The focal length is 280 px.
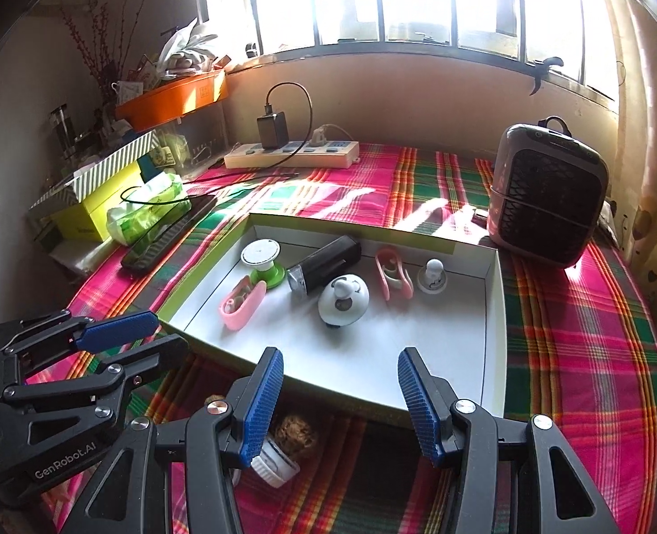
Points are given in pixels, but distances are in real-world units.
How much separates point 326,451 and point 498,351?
0.122 metres

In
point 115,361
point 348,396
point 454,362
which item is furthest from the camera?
point 454,362

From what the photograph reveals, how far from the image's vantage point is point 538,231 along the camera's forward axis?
0.657 feet

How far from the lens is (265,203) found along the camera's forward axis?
355 mm

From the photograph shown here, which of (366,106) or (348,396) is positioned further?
(366,106)

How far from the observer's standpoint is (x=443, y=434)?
0.063 meters

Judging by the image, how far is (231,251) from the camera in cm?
25.6

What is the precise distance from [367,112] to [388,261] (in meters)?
0.414

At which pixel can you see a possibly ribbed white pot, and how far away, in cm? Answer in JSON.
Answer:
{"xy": [275, 465], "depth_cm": 11.2}

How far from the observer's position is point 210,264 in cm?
23.1

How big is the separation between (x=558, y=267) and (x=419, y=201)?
0.182m

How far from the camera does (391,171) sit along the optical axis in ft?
1.318

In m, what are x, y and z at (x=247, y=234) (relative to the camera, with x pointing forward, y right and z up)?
(0.274, -0.083, 0.034)

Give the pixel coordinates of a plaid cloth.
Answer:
(586,342)

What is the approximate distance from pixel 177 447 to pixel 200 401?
122mm

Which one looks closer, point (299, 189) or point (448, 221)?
point (448, 221)

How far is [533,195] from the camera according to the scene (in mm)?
188

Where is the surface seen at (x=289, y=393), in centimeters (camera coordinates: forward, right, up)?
(16.0, -2.5, -7.9)

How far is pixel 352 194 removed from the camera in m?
0.340
